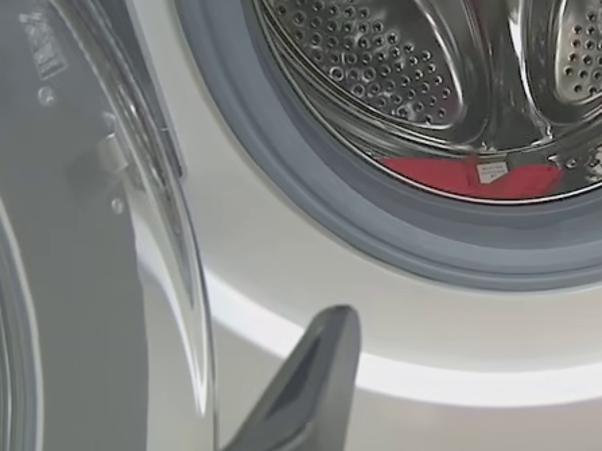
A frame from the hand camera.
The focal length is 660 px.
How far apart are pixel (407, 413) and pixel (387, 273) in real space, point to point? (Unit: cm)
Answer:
Straight-line distance, pixel (407, 413) to pixel (387, 273): 8.8 cm.
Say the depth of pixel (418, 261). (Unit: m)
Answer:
From the viewpoint of this photo, pixel (418, 261) is 0.327 m away.
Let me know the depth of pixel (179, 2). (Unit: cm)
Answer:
Seen from the camera, pixel (179, 2) lies at a depth of 27.6 cm.
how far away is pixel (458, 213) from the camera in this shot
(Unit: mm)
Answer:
In this image, the depth of pixel (458, 213) is roughly 347 mm.
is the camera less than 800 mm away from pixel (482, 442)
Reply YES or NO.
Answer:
YES
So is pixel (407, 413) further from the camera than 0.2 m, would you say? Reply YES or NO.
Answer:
YES
